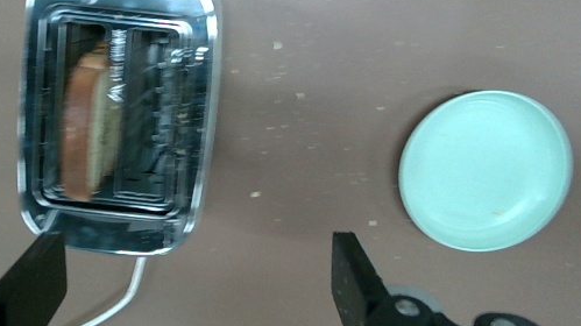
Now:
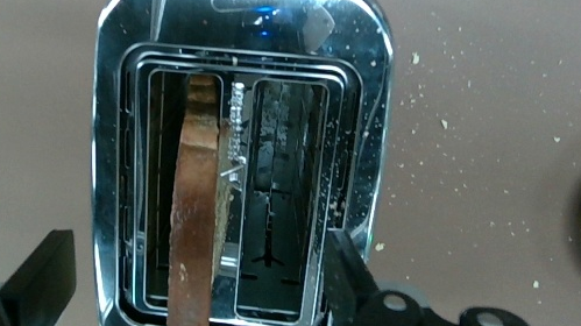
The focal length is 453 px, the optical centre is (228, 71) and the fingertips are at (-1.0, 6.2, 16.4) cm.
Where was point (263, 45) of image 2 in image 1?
[134, 6]
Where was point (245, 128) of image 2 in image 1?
[124, 59]
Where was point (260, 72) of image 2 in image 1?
[133, 24]
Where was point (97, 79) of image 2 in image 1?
[27, 26]
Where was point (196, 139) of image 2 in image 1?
[87, 63]
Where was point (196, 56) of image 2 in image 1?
[94, 13]
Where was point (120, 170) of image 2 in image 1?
[40, 90]
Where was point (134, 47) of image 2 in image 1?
[54, 5]
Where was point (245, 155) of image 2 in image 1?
[124, 80]
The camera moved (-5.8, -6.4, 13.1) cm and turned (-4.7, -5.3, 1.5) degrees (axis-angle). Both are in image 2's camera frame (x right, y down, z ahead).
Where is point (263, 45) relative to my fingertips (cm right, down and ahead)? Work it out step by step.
Match in image 1: (134, 6)
Lens distortion: small
Corrected for the turn = (134, 6) rotated by (4.7, 5.3, -1.5) degrees = (174, -29)
Disparity in x = 174 - 263 = -89 px
Pixels from centre = 174 - 228 = -54 px
Depth = (focal length * move right - pixels from centre * move ahead) / disparity = (453 * (-5.8) - (-54) * 13.1) / (-89) = (-2627.4 - (-707.4)) / (-89) = -1920 / (-89) = 21.6 cm
Right of the camera = (x - centre x) * depth / focal length = (263 - 228) * 21.6 / 453 = 1.7 cm
Down from the camera = (y - centre y) * depth / focal length = (45 - 71) * 21.6 / 453 = -1.2 cm
Offset = (right, down, depth) - fingertips = (1.7, -1.2, 21.6) - (-1.0, 6.2, 16.4) = (2.7, -7.4, 5.2) cm
Would the fingertips close on that exact spot? no
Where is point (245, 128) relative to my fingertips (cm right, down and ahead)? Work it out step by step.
Match in image 1: (124, 59)
Lens distortion: small
Corrected for the turn = (124, 59) rotated by (4.7, 5.3, -1.5) degrees = (166, 24)
Disparity in y = 24 - 128 = -104 px
Pixels from centre = 24 - 71 = -47 px
Depth = (focal length * move down - pixels from centre * move ahead) / disparity = (453 * (-6.4) - (-47) * 13.1) / (-104) = (-2899.2 - (-615.7)) / (-104) = -2283.5 / (-104) = 22.0 cm
Right of the camera = (x - centre x) * depth / focal length = (245 - 228) * 22.0 / 453 = 0.8 cm
Down from the camera = (y - centre y) * depth / focal length = (128 - 71) * 22.0 / 453 = 2.8 cm
Offset = (right, down, depth) - fingertips = (0.8, 2.8, 22.0) - (-1.0, 6.2, 16.4) = (1.8, -3.4, 5.6) cm
Would the fingertips close on that exact spot? no
